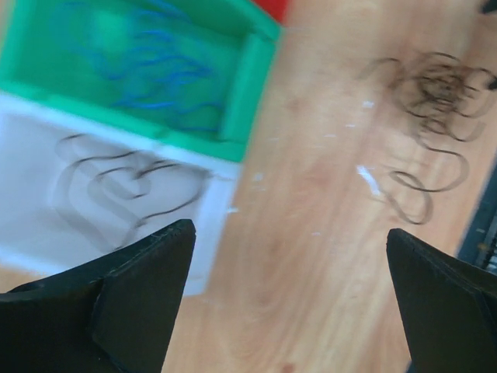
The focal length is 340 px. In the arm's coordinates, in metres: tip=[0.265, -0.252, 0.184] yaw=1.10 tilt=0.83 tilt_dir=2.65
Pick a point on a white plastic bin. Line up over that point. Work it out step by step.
White plastic bin: at (50, 214)
Where the gripper would land: (289, 201)
Error right in the image ≈ -0.226 m
Error up in the image ≈ -0.014 m
Image right, in the arm's axes = (cos(yaw), sin(yaw)) = (cos(1.10), sin(1.10)) = (0.454, 0.891)
Image up, in the arm's axes = (-sin(yaw), cos(yaw)) = (-0.891, 0.454)
Move = error right × image right + error up × image up = -0.226 × (0.454, 0.891) + (-0.014) × (-0.891, 0.454) = (-0.090, -0.208) m
Target = tip + move = (0.265, -0.252) + (-0.090, -0.208) = (0.175, -0.460) m
Distance to move = √((-0.090)² + (-0.208)²) = 0.227 m
Lined up to begin with (within 0.02 m)? 0.227 ≥ 0.02, so no
